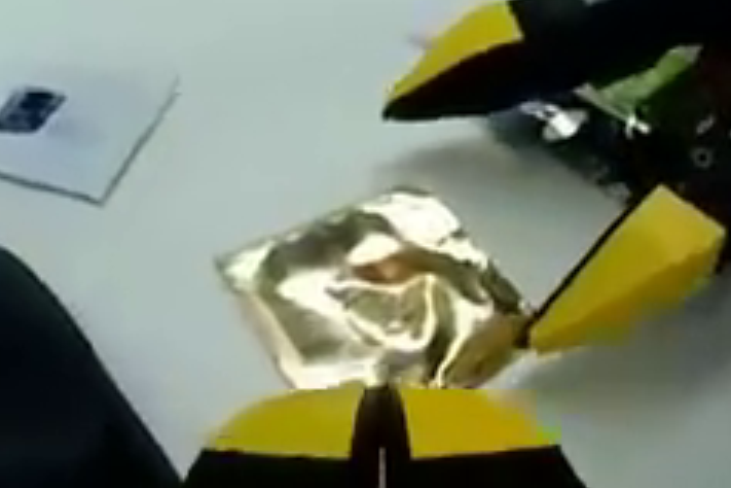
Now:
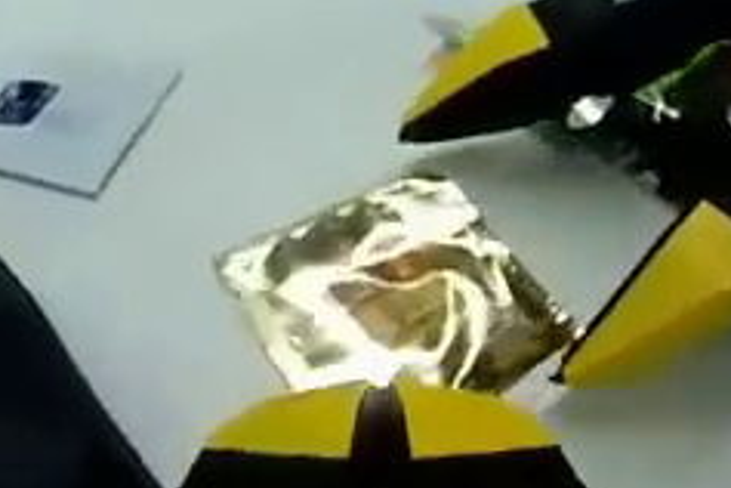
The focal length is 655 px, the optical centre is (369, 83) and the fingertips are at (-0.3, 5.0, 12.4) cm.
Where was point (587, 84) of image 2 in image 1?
[559, 82]
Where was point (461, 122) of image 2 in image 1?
[439, 105]
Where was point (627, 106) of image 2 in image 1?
[600, 122]
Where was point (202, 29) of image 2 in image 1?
[196, 41]
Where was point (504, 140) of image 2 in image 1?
[481, 138]
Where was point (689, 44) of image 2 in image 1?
[657, 47]
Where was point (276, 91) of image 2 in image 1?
[268, 101]
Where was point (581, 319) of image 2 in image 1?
[544, 297]
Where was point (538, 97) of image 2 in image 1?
[511, 87]
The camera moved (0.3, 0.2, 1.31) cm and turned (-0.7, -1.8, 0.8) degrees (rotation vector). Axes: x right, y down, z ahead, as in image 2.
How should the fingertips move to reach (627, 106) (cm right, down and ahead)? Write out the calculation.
In image 1: (600, 122)
Lens distortion: small
With the camera's turn undone = (600, 122) rotated by (0.7, 1.8, -0.8) degrees = (624, 111)
Shift in y = 111 - 106 = 5 px, too small to triangulate
Estimated depth ≈ 20.9 cm
Right of the camera ≈ 8.7 cm
Down from the camera ≈ 0.8 cm
Offset = (right, down, depth) - fingertips = (8.7, 0.8, 20.9) - (-0.3, 5.0, 12.4) = (9.0, -4.2, 8.5) cm
Between the fingers? no
